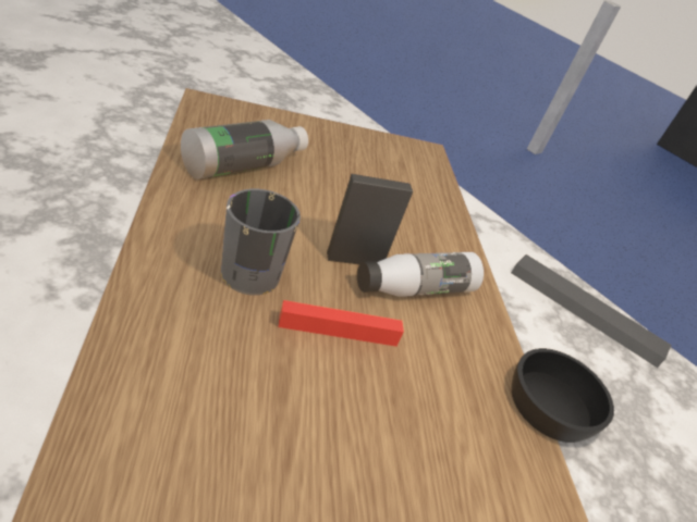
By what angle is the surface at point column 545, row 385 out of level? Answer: approx. 0 degrees
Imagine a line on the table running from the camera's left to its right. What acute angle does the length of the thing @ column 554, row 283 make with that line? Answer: approx. 38 degrees
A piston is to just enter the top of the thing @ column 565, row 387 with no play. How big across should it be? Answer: approx. 82 mm
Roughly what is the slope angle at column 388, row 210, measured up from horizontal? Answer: approx. 90 degrees
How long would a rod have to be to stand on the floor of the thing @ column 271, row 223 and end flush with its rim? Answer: approx. 75 mm
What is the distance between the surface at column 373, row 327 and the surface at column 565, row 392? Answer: approx. 195 mm
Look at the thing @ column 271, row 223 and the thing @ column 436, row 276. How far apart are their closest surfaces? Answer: approx. 74 mm
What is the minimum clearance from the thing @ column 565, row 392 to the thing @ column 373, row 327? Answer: approx. 106 mm
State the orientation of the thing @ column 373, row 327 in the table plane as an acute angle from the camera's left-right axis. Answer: approx. 2 degrees
